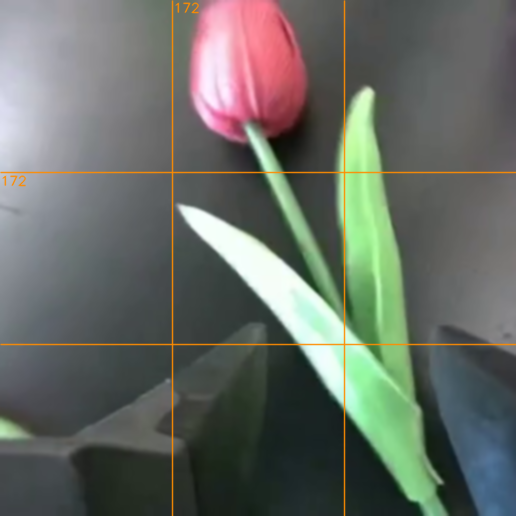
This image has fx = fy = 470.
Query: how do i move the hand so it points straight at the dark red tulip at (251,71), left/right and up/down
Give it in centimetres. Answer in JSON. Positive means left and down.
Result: {"left_cm": 2.6, "down_cm": -6.1}
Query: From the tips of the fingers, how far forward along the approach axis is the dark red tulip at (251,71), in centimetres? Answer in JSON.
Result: {"result_cm": 4.0}
